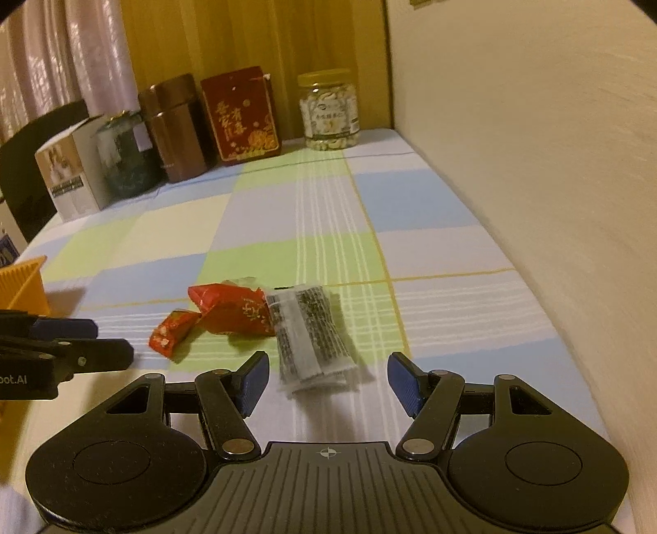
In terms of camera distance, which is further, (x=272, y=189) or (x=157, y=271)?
(x=272, y=189)

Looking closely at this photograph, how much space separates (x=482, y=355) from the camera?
0.182 meters

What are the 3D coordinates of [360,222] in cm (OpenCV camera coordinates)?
(3.4, -6.4, 31.5)

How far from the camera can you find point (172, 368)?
0.204 meters

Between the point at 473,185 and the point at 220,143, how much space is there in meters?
0.413

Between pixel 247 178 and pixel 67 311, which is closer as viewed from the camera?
pixel 67 311

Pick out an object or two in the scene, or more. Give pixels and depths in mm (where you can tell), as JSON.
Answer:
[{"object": "red box", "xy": [242, 116], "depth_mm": 446}, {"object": "green glass jar", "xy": [127, 159]}, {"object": "brown canister", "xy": [177, 128], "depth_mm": 439}, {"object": "cream wall", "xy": [534, 165], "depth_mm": 188}, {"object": "white box", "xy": [69, 177]}, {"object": "clear dark-filled packet", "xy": [307, 332]}]

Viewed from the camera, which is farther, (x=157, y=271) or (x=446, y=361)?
(x=157, y=271)

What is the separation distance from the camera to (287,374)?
175mm

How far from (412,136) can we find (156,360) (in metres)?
0.494

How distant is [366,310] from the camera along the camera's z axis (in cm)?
22.7

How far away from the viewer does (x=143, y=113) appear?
42.1 cm

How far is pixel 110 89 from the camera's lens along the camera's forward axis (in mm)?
1023

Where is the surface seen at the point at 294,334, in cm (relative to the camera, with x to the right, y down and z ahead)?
(-2.1, 3.2, 19.0)

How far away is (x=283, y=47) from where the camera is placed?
17.35 inches

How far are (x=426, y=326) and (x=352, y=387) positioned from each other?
6.9cm

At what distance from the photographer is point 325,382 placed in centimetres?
17.9

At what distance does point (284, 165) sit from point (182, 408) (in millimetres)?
446
